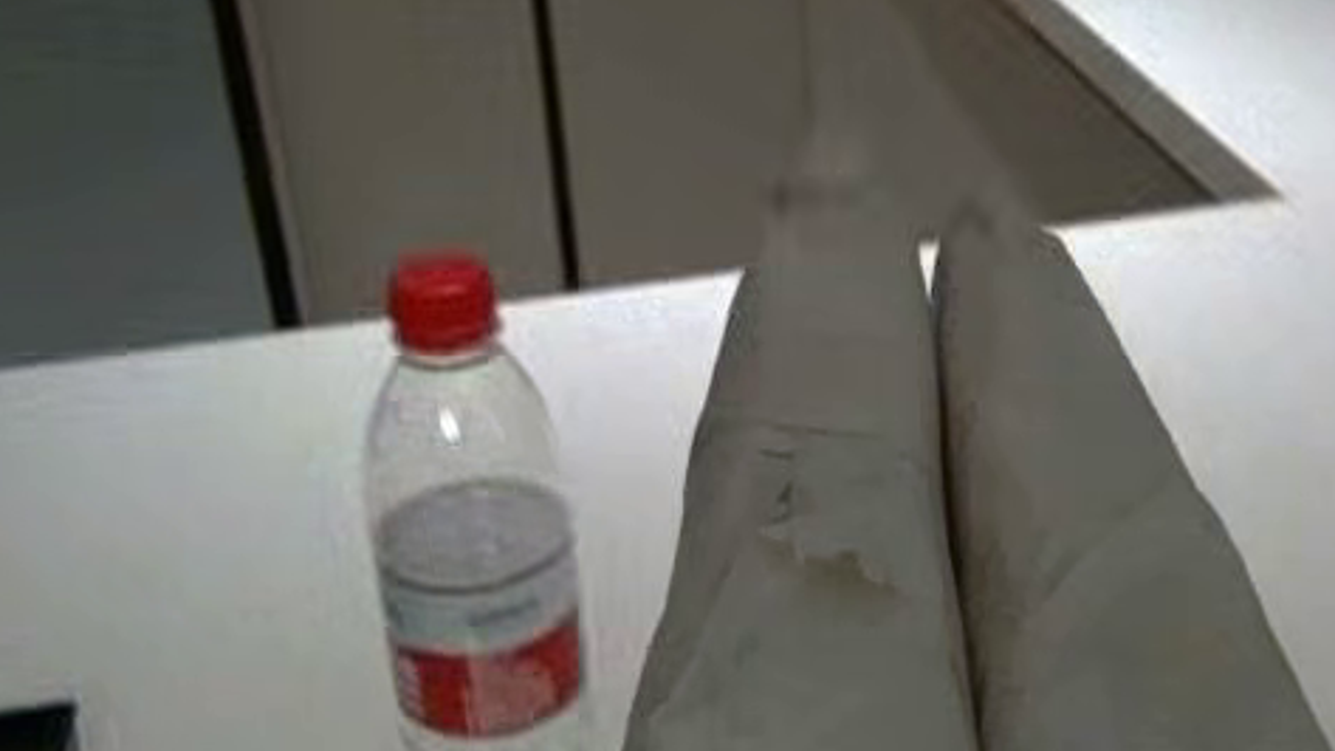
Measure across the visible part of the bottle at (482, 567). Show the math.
True size ≈ 6.3 cm
Edge pixels: (377, 583), (578, 553)
Size in pixels = √((578 - 377)² + (583 - 553)²) = 203 px
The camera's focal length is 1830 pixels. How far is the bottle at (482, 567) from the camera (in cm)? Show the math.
Distance = focal length × true size / size in pixels = 1830 × 6.3 / 203 = 56.8 cm
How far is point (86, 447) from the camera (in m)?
0.860
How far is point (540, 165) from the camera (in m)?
2.121
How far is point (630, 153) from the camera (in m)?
2.151
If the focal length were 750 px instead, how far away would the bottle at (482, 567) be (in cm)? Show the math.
Distance = focal length × true size / size in pixels = 750 × 6.3 / 203 = 23.3 cm
